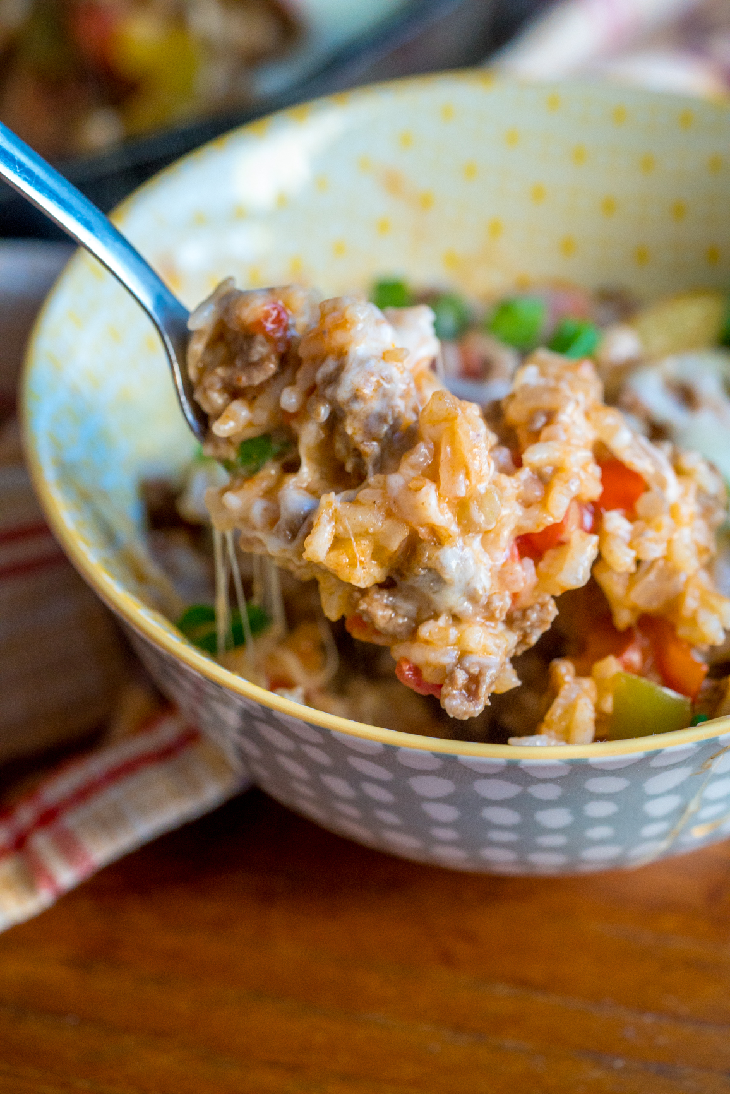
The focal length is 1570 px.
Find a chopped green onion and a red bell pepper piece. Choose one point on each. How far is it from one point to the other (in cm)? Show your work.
Chopped green onion: pixel (206, 626), depth ≈ 31.7 cm
Red bell pepper piece: pixel (673, 658), depth ≈ 28.6 cm
Offset across the image ≈ 8.8 cm
Depth offset = 31.7 − 28.6 = 3.1 cm
Total distance = √(offset across the image² + depth offset²) = √(8.8² + 3.1²) = 9.3 cm
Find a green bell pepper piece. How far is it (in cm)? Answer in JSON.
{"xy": [646, 708], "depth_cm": 27.6}
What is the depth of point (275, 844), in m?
0.328
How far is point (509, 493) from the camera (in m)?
0.265
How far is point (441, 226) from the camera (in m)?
0.416
